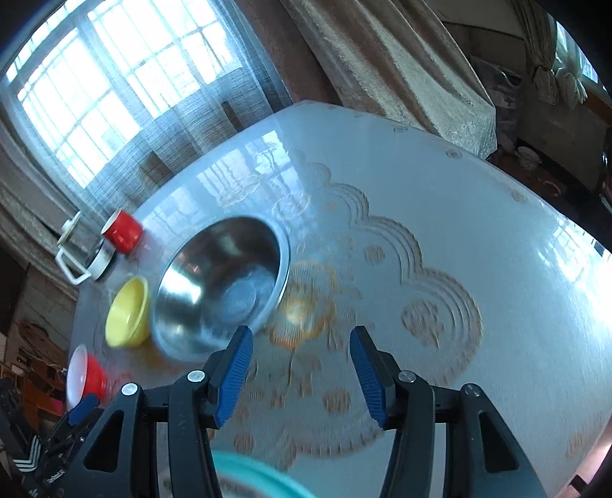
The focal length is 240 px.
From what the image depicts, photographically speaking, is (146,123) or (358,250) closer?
(358,250)

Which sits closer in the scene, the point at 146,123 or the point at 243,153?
the point at 243,153

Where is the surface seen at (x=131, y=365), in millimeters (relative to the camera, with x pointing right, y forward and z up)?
(-259, 268, -151)

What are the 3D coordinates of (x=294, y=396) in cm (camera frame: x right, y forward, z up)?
(-0.5, 18.2, -11.2)

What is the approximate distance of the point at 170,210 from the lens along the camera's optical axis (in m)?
0.484

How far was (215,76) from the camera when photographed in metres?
0.664

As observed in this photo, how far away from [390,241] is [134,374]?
0.387m

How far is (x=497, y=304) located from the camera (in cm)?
15.5

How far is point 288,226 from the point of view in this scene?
0.301 metres

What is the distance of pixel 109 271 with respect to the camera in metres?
0.470

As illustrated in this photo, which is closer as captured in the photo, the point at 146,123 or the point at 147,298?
the point at 147,298

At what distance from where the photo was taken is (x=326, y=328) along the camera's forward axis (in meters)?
0.209

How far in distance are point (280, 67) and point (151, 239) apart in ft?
2.388

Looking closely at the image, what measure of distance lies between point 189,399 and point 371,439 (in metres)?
0.150

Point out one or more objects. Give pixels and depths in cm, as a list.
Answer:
- yellow bowl [128,312]: 31.2 cm
- steel bowl [222,291]: 27.7 cm

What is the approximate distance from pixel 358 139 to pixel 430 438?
1.423 ft

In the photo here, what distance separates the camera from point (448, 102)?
689mm

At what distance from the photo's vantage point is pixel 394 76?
56.5 cm
